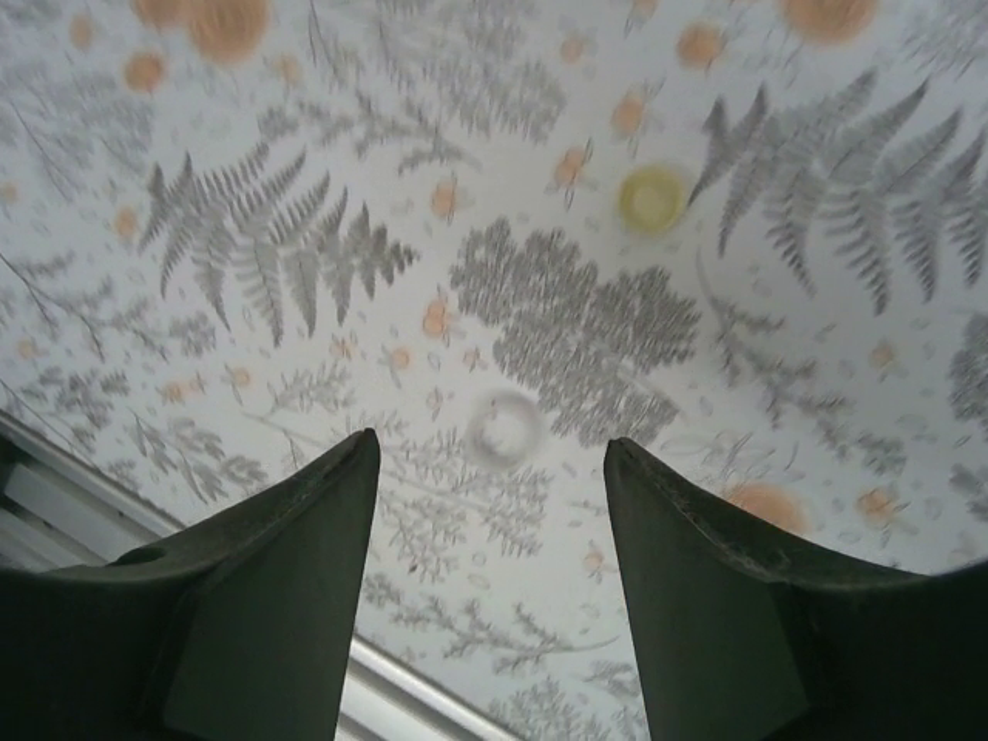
To pick up the whitish cap seen at 508,425, how wide is it across?
(a) 2.3cm
(b) 6.1cm
(c) 3.7cm
Answer: c
In the actual world, the whitish cap seen at 508,425 is how far from the yellow cap seen at 652,199?
(a) 5.8cm
(b) 12.6cm
Answer: b
Am I right that the yellow cap seen at 652,199 is wider than 5cm?
(a) Yes
(b) No
Answer: b
I'd like the distance from the camera to the whitish cap seen at 508,425.
(a) 29.7cm
(b) 16.1cm
(c) 54.8cm
Answer: a
